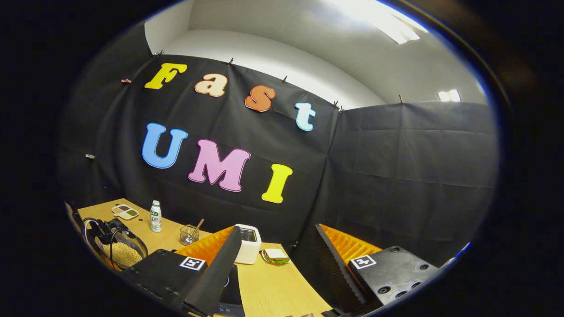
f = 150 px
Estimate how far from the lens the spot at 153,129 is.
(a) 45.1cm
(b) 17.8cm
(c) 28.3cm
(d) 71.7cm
(d)
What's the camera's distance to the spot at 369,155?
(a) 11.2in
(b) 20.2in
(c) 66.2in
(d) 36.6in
(d)
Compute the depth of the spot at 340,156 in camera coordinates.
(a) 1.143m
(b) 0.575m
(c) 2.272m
(a)
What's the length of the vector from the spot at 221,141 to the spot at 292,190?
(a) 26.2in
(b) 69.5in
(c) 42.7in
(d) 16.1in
(a)
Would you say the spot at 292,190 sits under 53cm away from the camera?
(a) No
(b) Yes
(a)
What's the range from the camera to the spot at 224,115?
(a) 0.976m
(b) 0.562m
(a)
